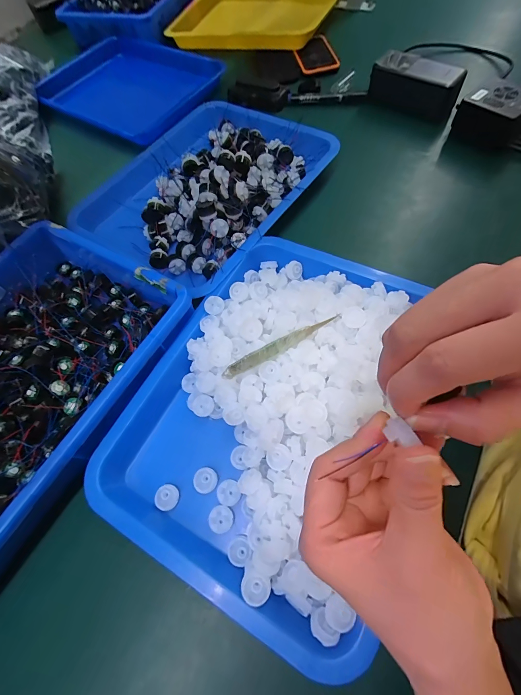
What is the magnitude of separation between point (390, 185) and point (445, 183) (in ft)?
0.230

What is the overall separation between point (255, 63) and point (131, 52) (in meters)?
0.273

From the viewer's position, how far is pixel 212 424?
31.2cm

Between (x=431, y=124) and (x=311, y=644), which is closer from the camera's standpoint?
(x=311, y=644)

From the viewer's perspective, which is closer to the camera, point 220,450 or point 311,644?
point 311,644

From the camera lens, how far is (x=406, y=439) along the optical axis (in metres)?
0.133

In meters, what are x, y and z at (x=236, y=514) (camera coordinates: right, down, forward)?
(-0.021, 0.147, 0.272)

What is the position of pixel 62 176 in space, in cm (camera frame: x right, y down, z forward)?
(-33.6, -29.1, 52.6)

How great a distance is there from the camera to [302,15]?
695mm

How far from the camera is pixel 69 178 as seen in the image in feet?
1.708

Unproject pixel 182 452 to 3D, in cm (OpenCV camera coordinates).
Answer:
(-7.4, 10.0, 29.6)

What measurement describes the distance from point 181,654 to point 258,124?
0.627m

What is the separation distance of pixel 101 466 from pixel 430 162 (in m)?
0.543

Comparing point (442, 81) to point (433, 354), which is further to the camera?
point (442, 81)

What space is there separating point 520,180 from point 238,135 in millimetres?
393

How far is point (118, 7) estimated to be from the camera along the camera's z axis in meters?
0.625

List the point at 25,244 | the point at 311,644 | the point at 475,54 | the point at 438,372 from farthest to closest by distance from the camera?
1. the point at 475,54
2. the point at 25,244
3. the point at 311,644
4. the point at 438,372

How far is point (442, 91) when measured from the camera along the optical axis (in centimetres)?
43.3

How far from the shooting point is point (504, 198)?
39.8 cm

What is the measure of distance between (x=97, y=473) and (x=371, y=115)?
23.80 inches

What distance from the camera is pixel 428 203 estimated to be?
0.403 metres

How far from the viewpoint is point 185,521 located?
273mm

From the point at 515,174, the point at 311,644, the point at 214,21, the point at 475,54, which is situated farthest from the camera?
the point at 214,21
